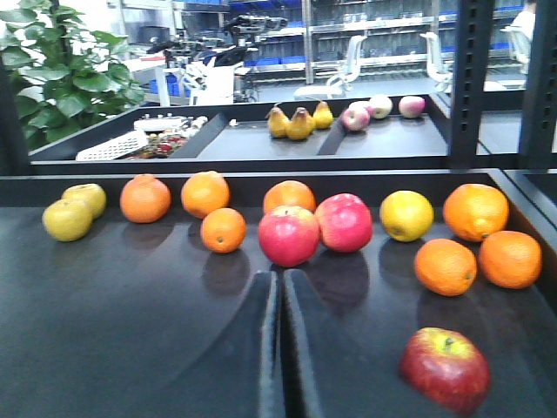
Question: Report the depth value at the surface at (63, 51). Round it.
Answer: Roughly 247cm from the viewpoint.

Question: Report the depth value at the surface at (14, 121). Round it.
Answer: Roughly 105cm from the viewpoint.

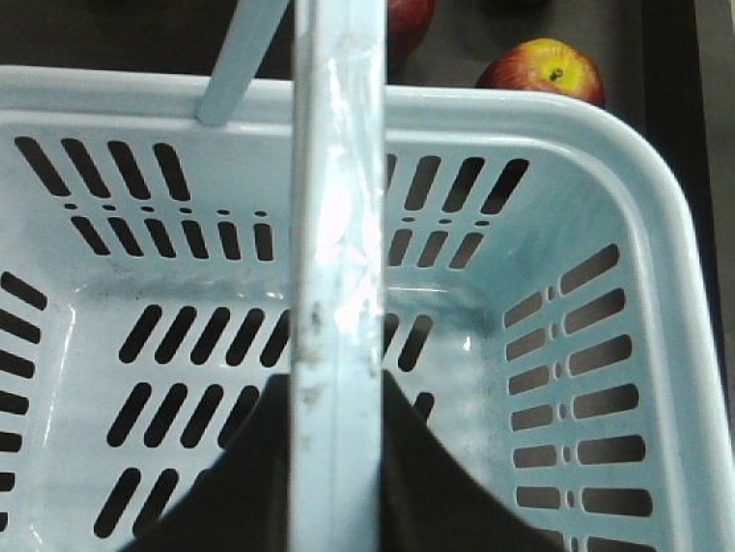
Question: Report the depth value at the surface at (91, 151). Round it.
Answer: Roughly 23cm from the viewpoint.

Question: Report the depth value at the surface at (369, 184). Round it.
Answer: Roughly 9cm from the viewpoint.

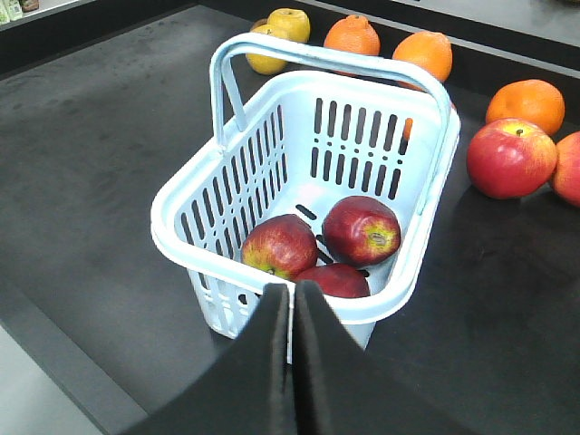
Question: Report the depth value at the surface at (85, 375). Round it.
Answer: Roughly 37cm from the viewpoint.

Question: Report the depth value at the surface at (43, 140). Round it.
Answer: Roughly 64cm from the viewpoint.

